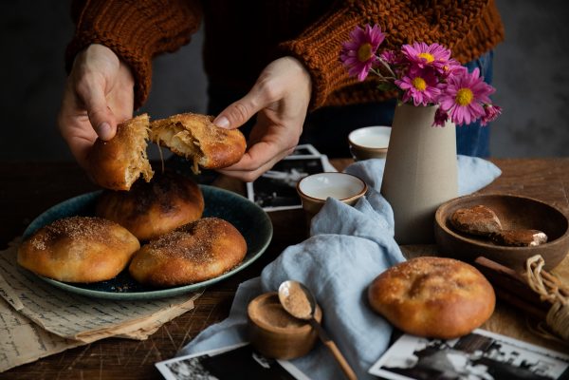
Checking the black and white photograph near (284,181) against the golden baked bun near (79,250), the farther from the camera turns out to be the black and white photograph.
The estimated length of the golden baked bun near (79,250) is 4.3in.
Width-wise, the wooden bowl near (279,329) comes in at 2.4in.
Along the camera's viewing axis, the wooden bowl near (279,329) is 30.2in out.
